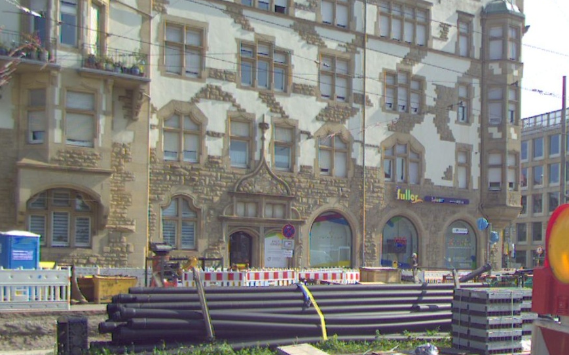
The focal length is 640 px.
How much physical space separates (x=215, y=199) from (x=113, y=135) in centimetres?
510

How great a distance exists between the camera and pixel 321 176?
1256 inches

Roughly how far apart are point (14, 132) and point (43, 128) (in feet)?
4.13

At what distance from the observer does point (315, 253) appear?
32293mm

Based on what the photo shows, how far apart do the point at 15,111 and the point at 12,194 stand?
3.02m

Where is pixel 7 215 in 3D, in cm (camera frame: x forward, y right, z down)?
(2535, -1045, 143)

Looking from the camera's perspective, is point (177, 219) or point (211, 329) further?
point (177, 219)

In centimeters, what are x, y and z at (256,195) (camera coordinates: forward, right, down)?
(3026, -129, 84)

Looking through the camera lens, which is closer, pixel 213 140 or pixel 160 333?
pixel 160 333

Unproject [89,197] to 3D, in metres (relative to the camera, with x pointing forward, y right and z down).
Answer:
(26.76, -7.83, 0.81)

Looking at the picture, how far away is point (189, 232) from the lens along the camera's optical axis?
29072 mm

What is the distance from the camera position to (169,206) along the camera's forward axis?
29004 millimetres

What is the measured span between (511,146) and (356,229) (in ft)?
36.3

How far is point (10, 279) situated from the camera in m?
15.3

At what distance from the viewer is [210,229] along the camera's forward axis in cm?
2909

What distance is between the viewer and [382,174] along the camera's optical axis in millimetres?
33726

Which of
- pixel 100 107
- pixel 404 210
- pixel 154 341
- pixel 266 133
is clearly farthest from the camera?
pixel 404 210

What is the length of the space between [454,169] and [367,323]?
28414 millimetres

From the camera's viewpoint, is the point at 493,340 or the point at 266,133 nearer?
the point at 493,340

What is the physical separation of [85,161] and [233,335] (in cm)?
1902

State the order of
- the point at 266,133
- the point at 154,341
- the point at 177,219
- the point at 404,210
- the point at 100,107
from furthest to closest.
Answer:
1. the point at 404,210
2. the point at 266,133
3. the point at 177,219
4. the point at 100,107
5. the point at 154,341

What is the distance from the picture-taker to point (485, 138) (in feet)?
120

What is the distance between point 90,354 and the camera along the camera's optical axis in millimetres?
7374
